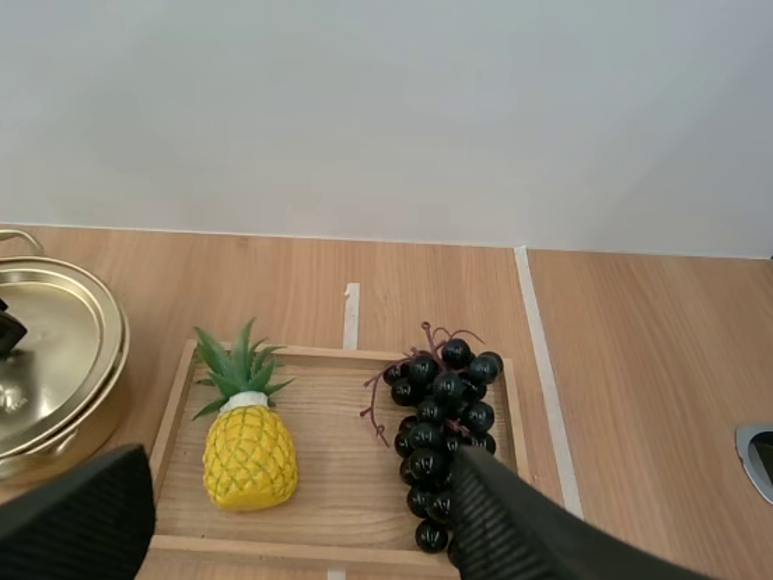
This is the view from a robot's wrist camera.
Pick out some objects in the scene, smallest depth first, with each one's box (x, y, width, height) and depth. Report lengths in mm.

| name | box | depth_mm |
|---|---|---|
| yellow toy pineapple | [195, 319, 102, 192] | 328 |
| black grape bunch | [360, 322, 144, 241] | 361 |
| wooden tray | [150, 340, 378, 234] | 369 |

